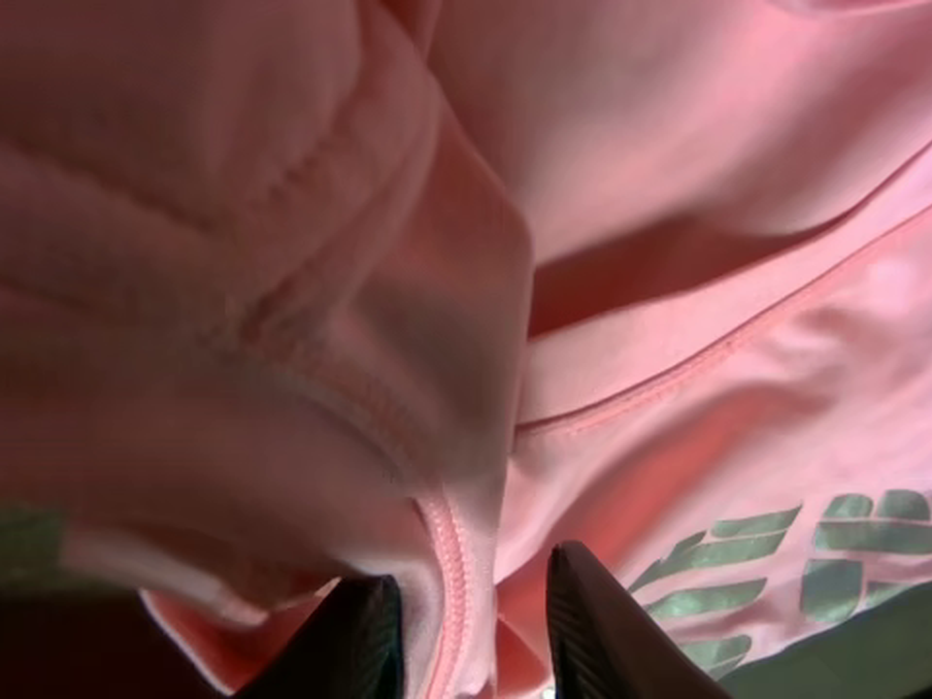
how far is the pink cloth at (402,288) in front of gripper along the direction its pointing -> 0.007 meters
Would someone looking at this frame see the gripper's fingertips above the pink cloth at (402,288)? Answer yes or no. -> no
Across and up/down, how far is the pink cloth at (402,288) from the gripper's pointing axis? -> left: 0.009 meters and up: 0.043 meters
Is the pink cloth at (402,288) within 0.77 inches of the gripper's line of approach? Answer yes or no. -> no
